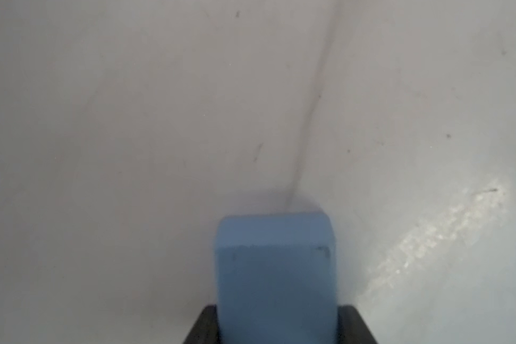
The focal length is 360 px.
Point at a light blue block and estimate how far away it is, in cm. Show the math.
Location: (276, 251)
Edge pixels: (221, 336), (336, 332)
Size in pixels = √((336 − 221)² + (336 − 332)²) = 115 px
Real size ≈ 2.6 cm
Distance = focal length × real size / size in pixels = 360 × 2.6 / 115 = 8.1 cm
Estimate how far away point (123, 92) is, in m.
0.088
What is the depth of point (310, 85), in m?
0.088
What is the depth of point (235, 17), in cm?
8.5
